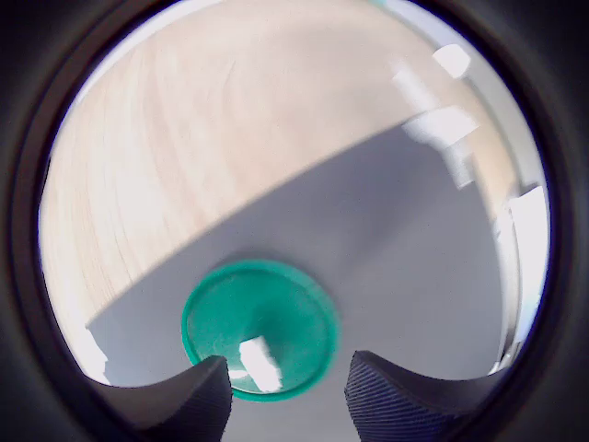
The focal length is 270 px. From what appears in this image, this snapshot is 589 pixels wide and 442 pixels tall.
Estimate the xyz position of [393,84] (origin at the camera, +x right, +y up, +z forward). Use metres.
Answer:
(0.076, 0.114, 0.156)

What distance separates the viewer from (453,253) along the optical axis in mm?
150

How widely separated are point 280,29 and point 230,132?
12.3cm

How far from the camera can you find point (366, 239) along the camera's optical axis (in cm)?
14.2

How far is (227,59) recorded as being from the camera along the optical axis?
14.3 centimetres

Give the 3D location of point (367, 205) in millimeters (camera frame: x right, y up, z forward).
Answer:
(40, 13, 144)

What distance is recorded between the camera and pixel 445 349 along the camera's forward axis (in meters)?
0.14

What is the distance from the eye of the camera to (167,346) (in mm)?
121

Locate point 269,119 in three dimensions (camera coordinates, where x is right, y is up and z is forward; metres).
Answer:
(-0.016, 0.064, 0.141)

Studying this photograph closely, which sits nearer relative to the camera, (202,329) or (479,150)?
(202,329)

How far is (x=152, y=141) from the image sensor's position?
0.433 ft

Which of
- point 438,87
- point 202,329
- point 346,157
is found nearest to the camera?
point 202,329

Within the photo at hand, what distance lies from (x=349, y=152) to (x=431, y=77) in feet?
0.49

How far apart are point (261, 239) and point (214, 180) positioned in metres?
0.04

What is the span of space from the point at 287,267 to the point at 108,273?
0.409 ft

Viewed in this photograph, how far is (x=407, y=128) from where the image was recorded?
152 millimetres

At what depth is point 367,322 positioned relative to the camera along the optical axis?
138mm

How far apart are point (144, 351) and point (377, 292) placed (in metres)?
0.16

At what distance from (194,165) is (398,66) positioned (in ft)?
0.61

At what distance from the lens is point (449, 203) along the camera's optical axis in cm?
15.2

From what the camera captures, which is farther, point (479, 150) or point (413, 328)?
point (479, 150)

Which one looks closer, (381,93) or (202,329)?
(202,329)

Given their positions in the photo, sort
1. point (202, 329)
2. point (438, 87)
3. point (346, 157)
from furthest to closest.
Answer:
point (438, 87), point (346, 157), point (202, 329)
